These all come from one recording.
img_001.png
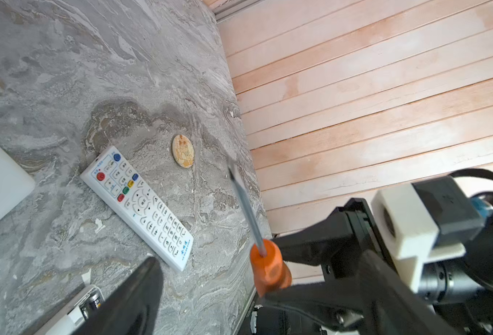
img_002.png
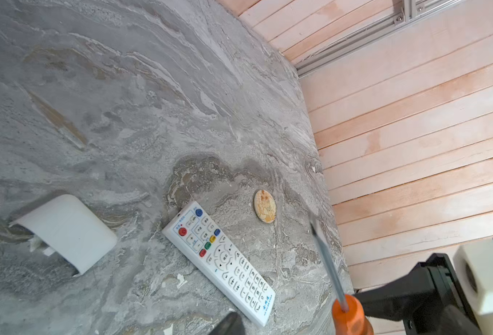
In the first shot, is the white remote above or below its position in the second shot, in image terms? above
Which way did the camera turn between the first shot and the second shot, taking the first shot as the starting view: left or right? left
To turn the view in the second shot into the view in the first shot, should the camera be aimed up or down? down
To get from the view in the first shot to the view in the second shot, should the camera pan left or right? left
